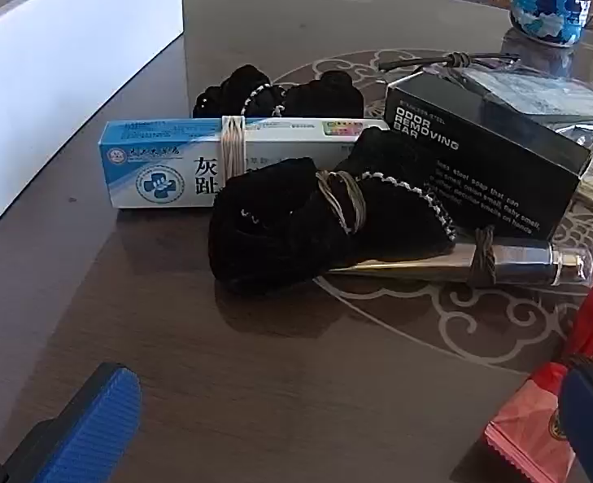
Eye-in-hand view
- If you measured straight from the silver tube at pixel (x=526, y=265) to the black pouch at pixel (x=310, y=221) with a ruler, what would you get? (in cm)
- Approx. 9.9 cm
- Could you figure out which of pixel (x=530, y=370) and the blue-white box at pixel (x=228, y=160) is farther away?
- The blue-white box at pixel (x=228, y=160)
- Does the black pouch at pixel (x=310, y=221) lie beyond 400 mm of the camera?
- Nope
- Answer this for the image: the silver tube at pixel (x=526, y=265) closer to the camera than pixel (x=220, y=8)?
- Yep
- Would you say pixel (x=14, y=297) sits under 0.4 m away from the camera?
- Yep
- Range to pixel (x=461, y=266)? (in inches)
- Approx. 8.4 in
